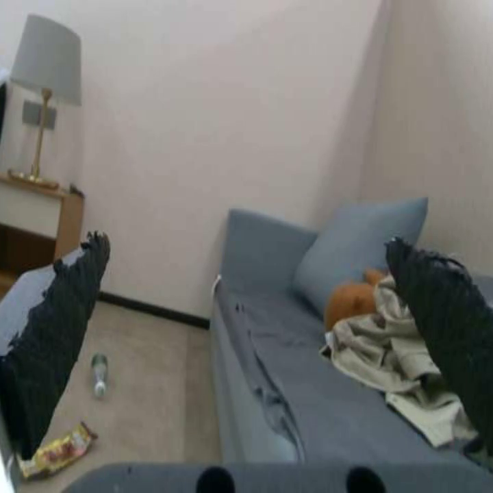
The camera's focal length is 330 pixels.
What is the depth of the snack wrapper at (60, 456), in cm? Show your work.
Actual size ≈ 7.0 cm
Opposite edges: (51, 442), (66, 466)
Size in pixels = sqrt((66 - 51)^2 + (466 - 442)^2) = 28 px
Distance = focal length * actual size / size in pixels = 330 * 7.0 / 28 = 82.5 cm
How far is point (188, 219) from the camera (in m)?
2.00
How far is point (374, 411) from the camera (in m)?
0.71
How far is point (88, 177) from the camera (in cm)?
193.5
